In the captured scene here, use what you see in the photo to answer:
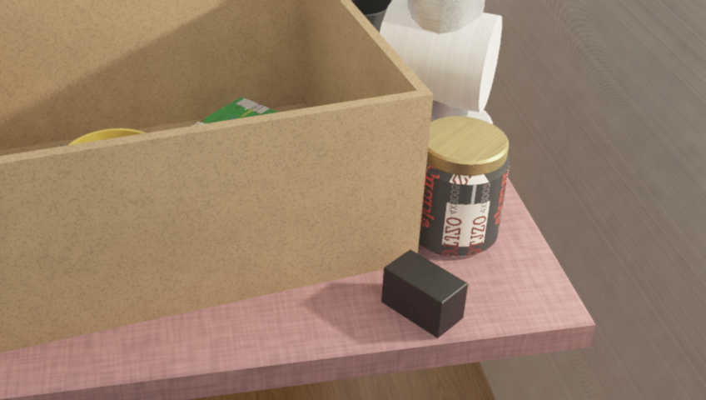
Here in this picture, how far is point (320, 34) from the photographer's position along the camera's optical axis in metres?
0.930

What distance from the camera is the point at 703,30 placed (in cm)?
106.3

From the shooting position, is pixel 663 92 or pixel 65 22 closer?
pixel 65 22

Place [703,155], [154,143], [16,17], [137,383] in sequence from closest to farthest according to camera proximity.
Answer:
1. [154,143]
2. [137,383]
3. [16,17]
4. [703,155]

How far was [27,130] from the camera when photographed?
3.046 feet

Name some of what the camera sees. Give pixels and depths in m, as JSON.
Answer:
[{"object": "box", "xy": [424, 292], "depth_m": 0.725}]

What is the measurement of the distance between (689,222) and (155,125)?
2.143 feet

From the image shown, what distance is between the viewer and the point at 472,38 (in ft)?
2.800

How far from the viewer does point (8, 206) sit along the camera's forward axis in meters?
0.639

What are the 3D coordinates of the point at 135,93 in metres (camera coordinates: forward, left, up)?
(0.948, 0.225, 0.110)

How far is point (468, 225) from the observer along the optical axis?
2.609 feet

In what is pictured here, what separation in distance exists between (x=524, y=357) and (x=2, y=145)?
3.655 ft

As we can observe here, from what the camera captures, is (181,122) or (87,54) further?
(181,122)

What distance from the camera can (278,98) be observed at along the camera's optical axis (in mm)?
1013

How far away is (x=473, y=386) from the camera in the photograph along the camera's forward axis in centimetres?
195.7

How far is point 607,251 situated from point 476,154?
65.7 centimetres

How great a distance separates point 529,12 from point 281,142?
38.71 inches

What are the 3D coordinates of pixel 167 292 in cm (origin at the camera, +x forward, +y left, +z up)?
(73.4, 14.8, -7.4)
